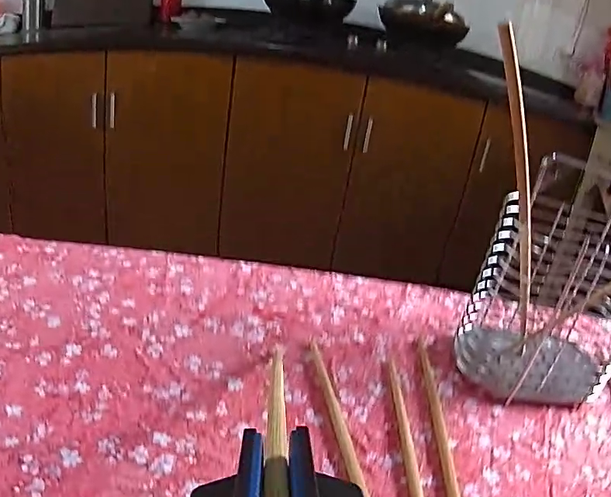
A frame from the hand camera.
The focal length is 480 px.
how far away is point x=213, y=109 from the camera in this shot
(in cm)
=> around 133 cm
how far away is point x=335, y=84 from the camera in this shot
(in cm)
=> around 131 cm
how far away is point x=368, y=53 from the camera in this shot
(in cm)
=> around 134 cm
